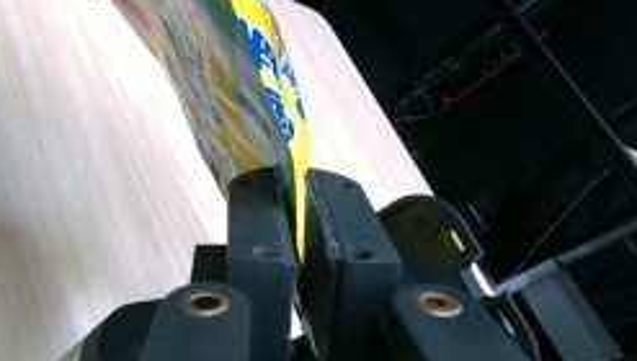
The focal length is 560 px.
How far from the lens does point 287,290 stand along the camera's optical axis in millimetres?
78

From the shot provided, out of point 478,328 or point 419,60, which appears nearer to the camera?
point 478,328

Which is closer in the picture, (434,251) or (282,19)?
(434,251)

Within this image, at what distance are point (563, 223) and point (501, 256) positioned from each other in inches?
8.75

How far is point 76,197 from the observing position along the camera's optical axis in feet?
0.938

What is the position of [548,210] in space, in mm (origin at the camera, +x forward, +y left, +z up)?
(1981, -752, -99)

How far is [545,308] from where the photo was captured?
1.671 metres

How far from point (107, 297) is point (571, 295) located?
160.2 centimetres

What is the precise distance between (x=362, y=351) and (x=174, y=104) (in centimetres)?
34.3

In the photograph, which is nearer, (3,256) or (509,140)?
(3,256)

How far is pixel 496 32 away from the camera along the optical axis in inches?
79.76

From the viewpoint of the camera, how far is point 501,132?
1953 mm

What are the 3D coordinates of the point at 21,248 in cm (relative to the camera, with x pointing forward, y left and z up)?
(24.6, 13.9, -3.2)

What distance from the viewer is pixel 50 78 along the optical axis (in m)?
0.319

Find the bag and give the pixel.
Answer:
[212, 37]

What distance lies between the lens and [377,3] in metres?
1.630

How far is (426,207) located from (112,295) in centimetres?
16.3

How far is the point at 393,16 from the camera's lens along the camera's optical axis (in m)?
1.644
